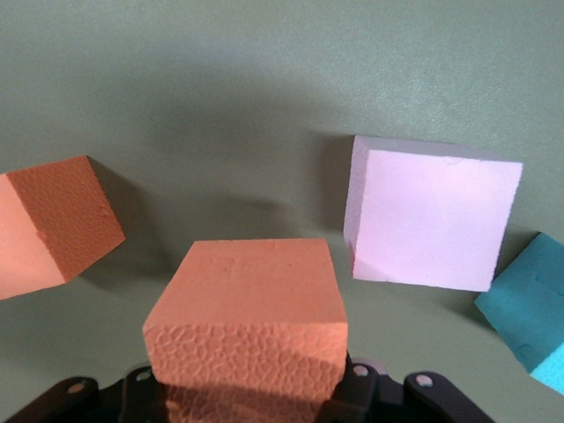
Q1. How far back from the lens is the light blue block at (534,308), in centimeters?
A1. I'd estimate 17.5 centimeters.

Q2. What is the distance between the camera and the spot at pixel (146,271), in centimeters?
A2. 23.2 centimeters, roughly.

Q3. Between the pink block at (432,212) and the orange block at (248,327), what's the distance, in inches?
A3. I get 3.6 inches.

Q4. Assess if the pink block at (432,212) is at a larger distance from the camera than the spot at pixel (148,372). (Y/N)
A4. Y

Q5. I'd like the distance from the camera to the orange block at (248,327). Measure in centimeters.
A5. The camera is 9.6 centimeters from the orange block at (248,327).

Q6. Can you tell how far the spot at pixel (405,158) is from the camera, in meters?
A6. 0.136 meters.

